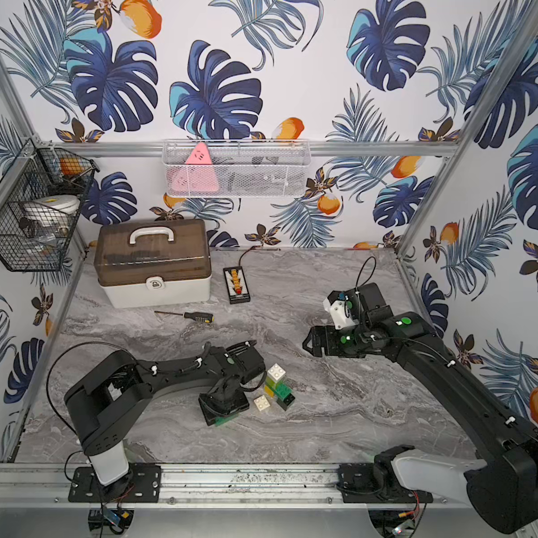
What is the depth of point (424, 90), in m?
0.841
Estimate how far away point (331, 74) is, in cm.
81.6
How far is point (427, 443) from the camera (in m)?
0.817
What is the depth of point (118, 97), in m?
0.855
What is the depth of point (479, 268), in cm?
88.4
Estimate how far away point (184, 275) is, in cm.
97.7
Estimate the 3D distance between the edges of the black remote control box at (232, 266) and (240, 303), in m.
0.141
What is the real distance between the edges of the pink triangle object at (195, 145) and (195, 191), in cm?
11.8
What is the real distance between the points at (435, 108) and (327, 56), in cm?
33.3
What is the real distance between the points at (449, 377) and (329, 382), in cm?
45.6
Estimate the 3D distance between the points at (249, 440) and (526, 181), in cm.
87.1
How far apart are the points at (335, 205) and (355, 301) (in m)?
0.580
